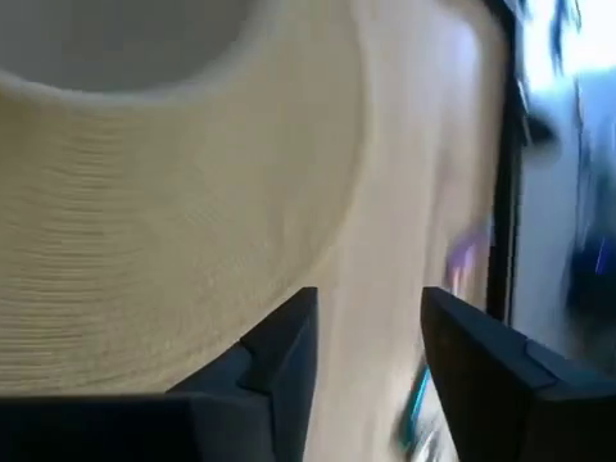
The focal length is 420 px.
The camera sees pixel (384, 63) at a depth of 324 mm.
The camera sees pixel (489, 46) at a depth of 425 mm.
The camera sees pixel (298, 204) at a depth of 265 mm.
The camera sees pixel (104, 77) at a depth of 205 mm.
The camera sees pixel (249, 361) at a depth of 67 mm.
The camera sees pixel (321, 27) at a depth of 289 mm.
